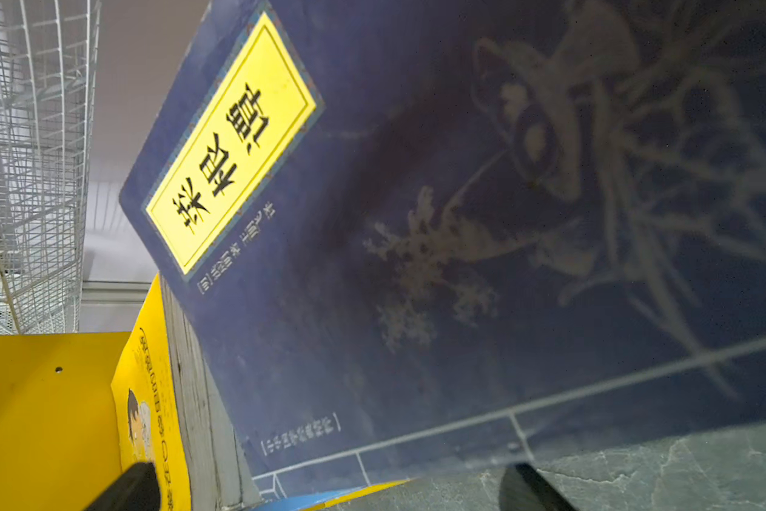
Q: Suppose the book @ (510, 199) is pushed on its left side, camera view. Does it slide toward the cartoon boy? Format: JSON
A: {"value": "no"}
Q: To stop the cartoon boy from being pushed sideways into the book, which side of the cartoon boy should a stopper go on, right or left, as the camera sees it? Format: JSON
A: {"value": "right"}
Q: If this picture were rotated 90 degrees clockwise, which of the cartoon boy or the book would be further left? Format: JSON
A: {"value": "the cartoon boy"}
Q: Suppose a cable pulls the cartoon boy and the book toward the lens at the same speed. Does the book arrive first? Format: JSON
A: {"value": "yes"}
